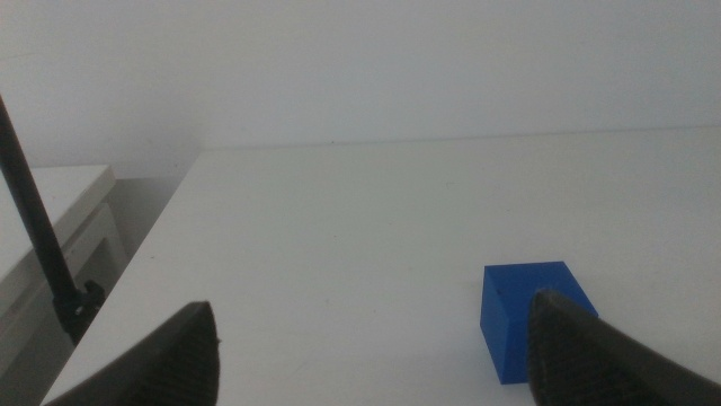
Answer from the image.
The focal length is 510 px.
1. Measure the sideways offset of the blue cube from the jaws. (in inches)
right by 3.5in
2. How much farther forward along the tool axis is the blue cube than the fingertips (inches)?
roughly 6.6in
